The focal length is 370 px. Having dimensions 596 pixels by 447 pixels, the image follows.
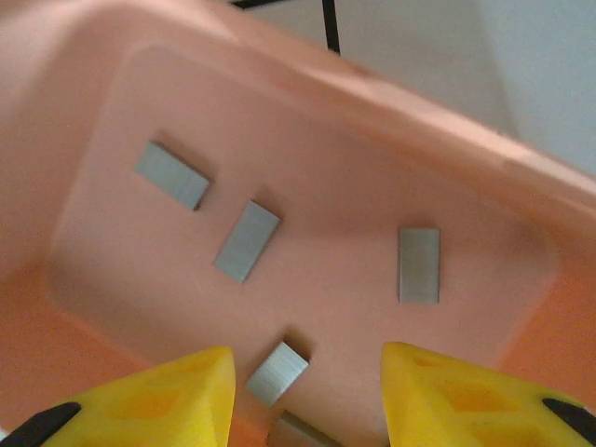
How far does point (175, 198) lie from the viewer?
0.445ft

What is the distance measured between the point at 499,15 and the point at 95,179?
0.494ft

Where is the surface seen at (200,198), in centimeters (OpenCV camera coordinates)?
(-3.5, -1.0, 13.2)

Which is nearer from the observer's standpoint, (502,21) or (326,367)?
(502,21)

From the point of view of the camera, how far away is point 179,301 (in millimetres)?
141

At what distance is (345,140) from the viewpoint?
0.123 meters

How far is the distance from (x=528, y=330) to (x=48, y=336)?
170 millimetres

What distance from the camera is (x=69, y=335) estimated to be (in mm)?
144

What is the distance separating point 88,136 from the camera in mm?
138

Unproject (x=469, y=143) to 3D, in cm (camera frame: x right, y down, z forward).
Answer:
(3.8, -1.9, 8.2)

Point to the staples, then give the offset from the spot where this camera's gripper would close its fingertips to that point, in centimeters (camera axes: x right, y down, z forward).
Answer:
[276,372], offset (-1.0, 1.8, 3.8)

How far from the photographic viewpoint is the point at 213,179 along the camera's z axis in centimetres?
13.3

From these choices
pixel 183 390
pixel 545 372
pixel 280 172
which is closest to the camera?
pixel 183 390

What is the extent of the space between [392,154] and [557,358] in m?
0.075

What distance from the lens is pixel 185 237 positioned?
138 millimetres

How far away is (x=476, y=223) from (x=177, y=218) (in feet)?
0.341

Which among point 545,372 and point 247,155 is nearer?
point 545,372

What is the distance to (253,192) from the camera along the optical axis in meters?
0.131
